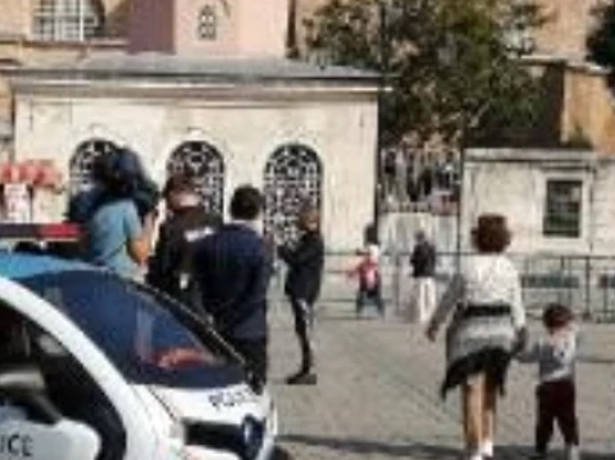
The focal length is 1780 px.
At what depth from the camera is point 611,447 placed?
13.2 m

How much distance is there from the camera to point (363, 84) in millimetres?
38790

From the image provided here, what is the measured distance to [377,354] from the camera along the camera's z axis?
21.1 meters

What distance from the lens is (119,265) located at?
1165cm

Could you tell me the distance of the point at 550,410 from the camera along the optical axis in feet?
39.6

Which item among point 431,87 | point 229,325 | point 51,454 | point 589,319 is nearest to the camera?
point 51,454

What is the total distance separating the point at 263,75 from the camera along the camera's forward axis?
128 feet

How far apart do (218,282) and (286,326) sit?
43.8 ft

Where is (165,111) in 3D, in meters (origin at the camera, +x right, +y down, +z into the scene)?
(-3.09, -2.56, 38.68)

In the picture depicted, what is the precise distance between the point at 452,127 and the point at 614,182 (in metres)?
14.0

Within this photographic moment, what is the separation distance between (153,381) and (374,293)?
2201 centimetres

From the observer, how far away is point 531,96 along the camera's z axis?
55.0 meters

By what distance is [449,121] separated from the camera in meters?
52.8

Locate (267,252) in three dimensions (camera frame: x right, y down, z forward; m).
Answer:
(-0.28, 0.16, 12.40)

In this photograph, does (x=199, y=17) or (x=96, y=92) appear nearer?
(x=96, y=92)

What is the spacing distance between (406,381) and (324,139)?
21.4m

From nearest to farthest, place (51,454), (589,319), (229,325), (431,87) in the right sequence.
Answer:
(51,454) < (229,325) < (589,319) < (431,87)

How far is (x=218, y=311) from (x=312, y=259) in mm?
6777

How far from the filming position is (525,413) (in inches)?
598

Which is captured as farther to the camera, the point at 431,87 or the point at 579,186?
the point at 431,87

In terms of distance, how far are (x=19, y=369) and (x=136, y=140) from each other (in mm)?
32147

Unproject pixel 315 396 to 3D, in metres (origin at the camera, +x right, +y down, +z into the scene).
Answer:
(0.07, 1.53, 16.20)

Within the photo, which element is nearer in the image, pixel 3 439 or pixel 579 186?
pixel 3 439
